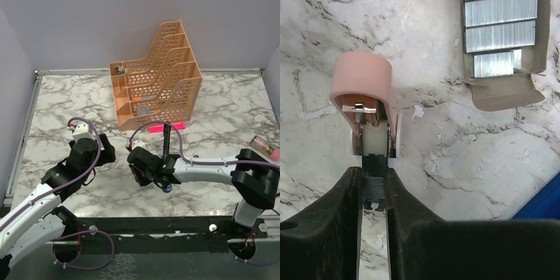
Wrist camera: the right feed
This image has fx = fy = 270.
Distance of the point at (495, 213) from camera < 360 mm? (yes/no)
Yes
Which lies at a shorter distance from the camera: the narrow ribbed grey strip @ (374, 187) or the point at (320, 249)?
The point at (320, 249)
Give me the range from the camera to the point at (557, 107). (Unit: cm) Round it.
16 cm
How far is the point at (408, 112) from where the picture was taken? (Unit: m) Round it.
0.16 m
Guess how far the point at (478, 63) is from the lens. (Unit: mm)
147 mm
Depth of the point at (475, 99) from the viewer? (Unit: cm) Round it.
15 cm
